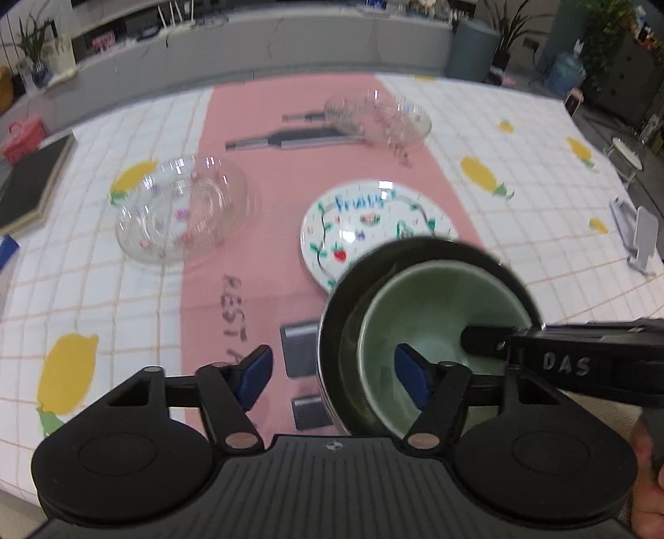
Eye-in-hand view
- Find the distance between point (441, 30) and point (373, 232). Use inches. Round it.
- approx 66 inches
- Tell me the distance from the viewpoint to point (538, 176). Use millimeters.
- About 365 millimeters.
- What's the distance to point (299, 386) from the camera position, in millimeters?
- That's 213 millimeters.
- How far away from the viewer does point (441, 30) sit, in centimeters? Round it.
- Close to 121 centimeters.
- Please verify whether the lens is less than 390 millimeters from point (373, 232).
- yes
